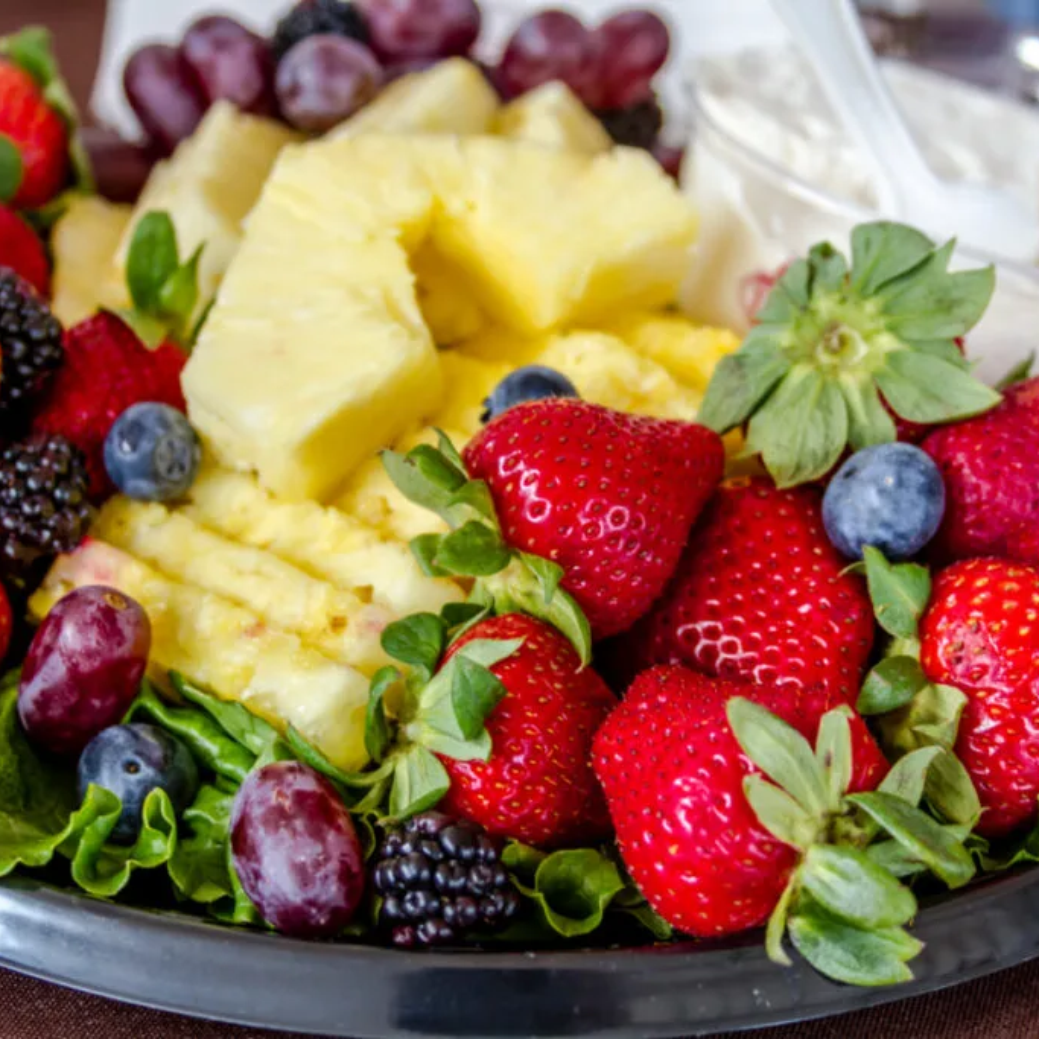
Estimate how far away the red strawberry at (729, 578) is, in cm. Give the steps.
Opposite edges: (612, 651), (872, 650)
Actual size ≈ 3.8 cm
Apparent size = √((872 - 612)² + (651 - 650)²) = 260 px
Focal length ≈ 3390 px
Distance from the camera = focal length × actual size / apparent size = 3390 × 3.8 / 260 = 49.5 cm
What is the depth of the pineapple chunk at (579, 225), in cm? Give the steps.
Opposite edges: (431, 231), (697, 231)
Actual size ≈ 4.3 cm
Apparent size = 697 - 431 = 266 px
Distance from the camera = focal length × actual size / apparent size = 3390 × 4.3 / 266 = 54.8 cm
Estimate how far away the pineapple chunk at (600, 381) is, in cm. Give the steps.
Opposite edges: (550, 339), (693, 418)
Actual size ≈ 2.6 cm
Apparent size = √((693 - 550)² + (418 - 339)²) = 163 px
Distance from the camera = focal length × actual size / apparent size = 3390 × 2.6 / 163 = 54.1 cm
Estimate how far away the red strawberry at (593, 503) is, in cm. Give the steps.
Opposite edges: (498, 416), (662, 594)
Actual size ≈ 3.5 cm
Apparent size = √((662 - 498)² + (594 - 416)²) = 242 px
Distance from the camera = focal length × actual size / apparent size = 3390 × 3.5 / 242 = 49.0 cm
